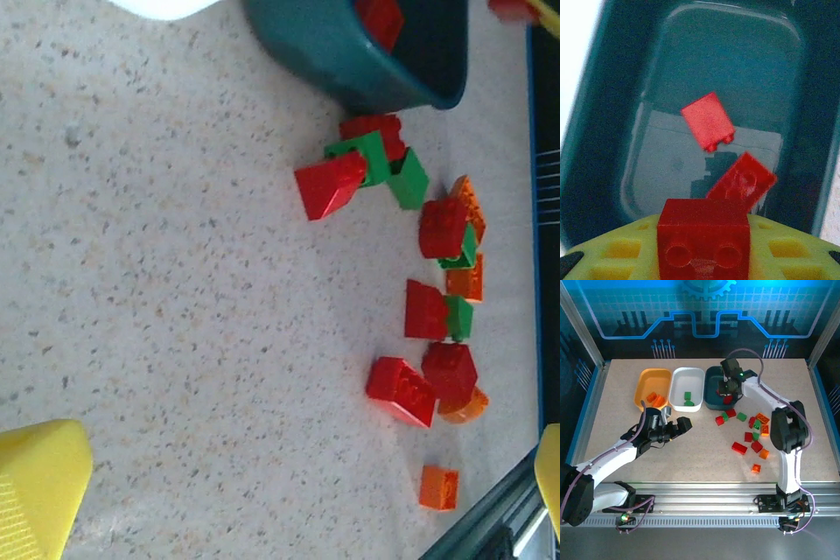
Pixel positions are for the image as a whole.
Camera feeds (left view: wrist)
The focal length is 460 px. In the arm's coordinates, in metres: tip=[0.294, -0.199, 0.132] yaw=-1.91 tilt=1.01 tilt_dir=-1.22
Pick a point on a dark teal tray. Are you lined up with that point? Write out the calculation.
Dark teal tray: at (319, 53)
Where the gripper would land, going straight down: (64, 389)
Gap right in the image ≈ 0.101 m
Gap up in the image ≈ 0.167 m
Image right, in the arm's axes = (cos(yaw), sin(yaw)) = (cos(-1.91), sin(-1.91)) = (-0.333, -0.943)
Image up, in the arm's axes = (-sin(yaw), cos(yaw)) = (0.943, -0.333)
Move = gap right × image right + gap up × image up = 0.101 × (-0.333, -0.943) + 0.167 × (0.943, -0.333) = (0.124, -0.151) m
Goal = tip + move = (0.294, -0.199) + (0.124, -0.151) = (0.418, -0.350) m
Distance to move = √(0.124² + (-0.151)²) = 0.195 m
Lined up (within 0.02 m)? 0.195 ≥ 0.02, so no
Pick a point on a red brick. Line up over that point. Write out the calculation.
Red brick: at (382, 19)
Where the gripper would land, going straight down: (64, 389)
Gap right in the image ≈ 0.172 m
Gap up in the image ≈ 0.227 m
Image right, in the arm's axes = (cos(yaw), sin(yaw)) = (cos(-1.91), sin(-1.91)) = (-0.333, -0.943)
Image up, in the arm's axes = (-sin(yaw), cos(yaw)) = (0.943, -0.333)
Move = gap right × image right + gap up × image up = 0.172 × (-0.333, -0.943) + 0.227 × (0.943, -0.333) = (0.157, -0.238) m
Goal = tip + move = (0.294, -0.199) + (0.157, -0.238) = (0.451, -0.437) m
Distance to move = √(0.157² + (-0.238)²) = 0.285 m
Already lined up (within 0.02 m)? 0.285 ≥ 0.02, so no
